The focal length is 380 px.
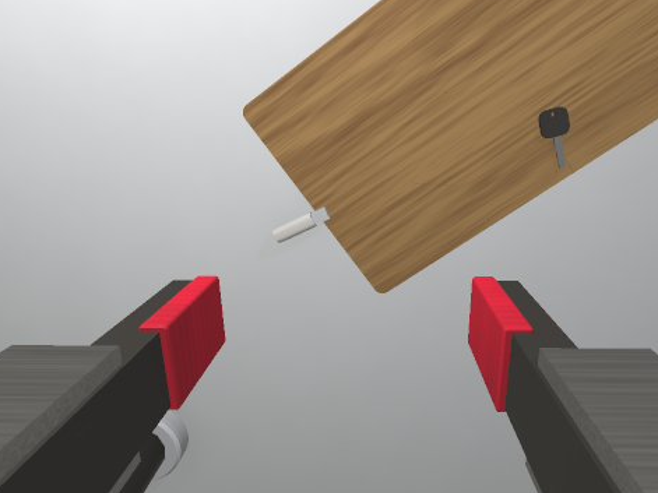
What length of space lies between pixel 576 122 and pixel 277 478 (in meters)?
0.503

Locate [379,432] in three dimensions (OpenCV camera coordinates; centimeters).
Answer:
(6.1, 20.8, 44.0)

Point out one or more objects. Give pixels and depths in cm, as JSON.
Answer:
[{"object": "key", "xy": [555, 129], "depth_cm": 30.9}, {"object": "plug", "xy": [301, 225], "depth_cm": 35.8}]

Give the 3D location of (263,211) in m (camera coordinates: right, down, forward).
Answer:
(-0.060, -0.035, 0.371)

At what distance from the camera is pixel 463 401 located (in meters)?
0.415

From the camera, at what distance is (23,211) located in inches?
15.73

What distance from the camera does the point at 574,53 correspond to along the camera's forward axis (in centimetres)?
29.0

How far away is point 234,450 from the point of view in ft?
1.539

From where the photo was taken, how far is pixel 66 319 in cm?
43.5

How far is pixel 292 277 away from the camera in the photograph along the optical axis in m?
0.390

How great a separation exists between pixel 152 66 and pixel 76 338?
0.969 feet

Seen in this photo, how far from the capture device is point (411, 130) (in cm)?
32.8

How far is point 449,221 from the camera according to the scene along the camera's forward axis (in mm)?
351
